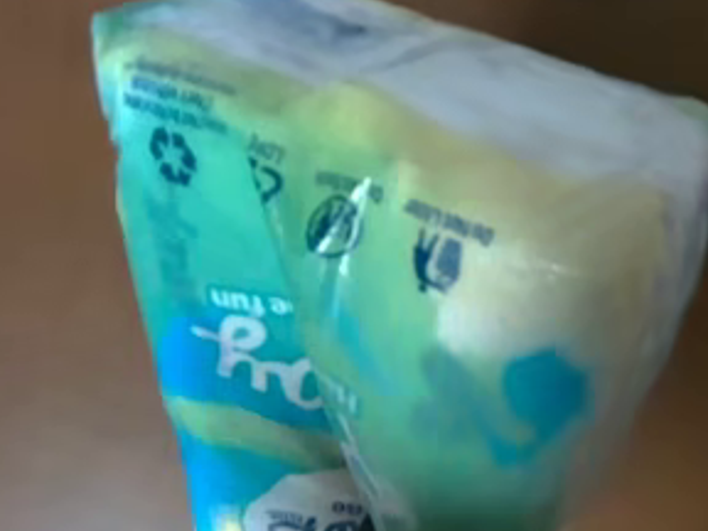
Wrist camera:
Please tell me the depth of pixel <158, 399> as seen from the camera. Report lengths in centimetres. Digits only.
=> 18.3
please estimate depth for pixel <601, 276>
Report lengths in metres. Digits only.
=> 0.062
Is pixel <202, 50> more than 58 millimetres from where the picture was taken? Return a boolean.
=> true
